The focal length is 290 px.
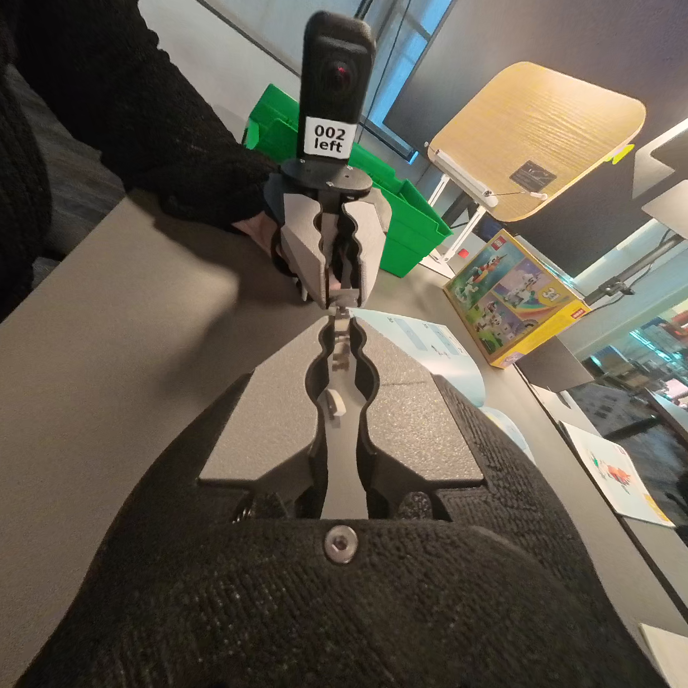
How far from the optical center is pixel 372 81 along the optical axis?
2.328 meters

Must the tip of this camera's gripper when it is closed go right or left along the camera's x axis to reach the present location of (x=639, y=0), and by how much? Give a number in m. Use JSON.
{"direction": "right", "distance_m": 1.114}

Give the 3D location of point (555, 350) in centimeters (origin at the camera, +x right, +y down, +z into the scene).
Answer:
(42.7, 1.3, 58.1)

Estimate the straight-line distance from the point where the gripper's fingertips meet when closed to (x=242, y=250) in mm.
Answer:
190

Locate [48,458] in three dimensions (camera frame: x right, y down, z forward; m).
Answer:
(-0.123, 0.048, 0.120)

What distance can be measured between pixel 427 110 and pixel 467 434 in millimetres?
1638

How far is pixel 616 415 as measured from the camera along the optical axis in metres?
1.900

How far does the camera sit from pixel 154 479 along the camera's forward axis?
0.212 ft

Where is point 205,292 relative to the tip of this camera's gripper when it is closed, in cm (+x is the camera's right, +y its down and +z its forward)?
(-10.9, -2.7, 7.5)

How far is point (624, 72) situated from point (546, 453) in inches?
72.31

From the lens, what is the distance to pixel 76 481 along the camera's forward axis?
12.0 centimetres

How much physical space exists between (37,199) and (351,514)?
0.266 meters

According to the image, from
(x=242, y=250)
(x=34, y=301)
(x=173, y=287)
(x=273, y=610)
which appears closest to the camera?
(x=273, y=610)

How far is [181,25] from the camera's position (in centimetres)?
193.6

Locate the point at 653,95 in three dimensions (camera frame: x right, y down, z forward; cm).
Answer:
(139.5, -112.4, 130.3)

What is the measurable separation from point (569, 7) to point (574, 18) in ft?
0.148

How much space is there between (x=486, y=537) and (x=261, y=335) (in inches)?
8.08

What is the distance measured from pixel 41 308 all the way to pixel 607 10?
77.08 inches

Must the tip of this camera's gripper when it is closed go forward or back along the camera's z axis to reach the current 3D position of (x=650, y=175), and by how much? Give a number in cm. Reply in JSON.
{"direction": "forward", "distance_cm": 37.4}

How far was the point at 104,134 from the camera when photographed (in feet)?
0.779

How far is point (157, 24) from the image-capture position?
191.5 cm

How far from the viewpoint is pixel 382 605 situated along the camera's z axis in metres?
0.043

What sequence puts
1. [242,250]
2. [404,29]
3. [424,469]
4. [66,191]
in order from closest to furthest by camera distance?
[424,469], [242,250], [66,191], [404,29]

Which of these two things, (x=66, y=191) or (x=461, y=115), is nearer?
(x=461, y=115)

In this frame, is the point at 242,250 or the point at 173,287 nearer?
the point at 173,287

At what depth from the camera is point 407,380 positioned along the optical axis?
9.3cm

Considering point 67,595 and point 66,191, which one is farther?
point 66,191
